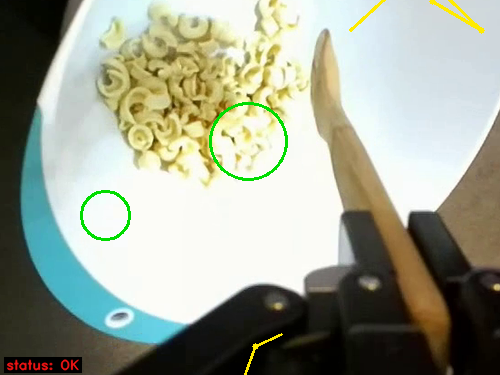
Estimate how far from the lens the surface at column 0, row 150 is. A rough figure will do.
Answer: 17 inches.
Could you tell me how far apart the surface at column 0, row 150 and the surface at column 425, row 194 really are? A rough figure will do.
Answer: 11 inches.
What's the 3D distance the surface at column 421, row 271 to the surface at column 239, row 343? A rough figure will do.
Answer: 2 inches.
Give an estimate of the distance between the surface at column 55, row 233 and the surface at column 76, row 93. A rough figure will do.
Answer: 5 inches.
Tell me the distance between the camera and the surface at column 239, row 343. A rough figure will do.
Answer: 4 inches.
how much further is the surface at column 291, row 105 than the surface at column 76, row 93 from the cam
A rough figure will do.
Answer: 3 inches.
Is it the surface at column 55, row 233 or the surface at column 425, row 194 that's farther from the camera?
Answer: The surface at column 425, row 194.
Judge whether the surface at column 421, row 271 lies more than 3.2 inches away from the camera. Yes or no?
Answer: Yes.
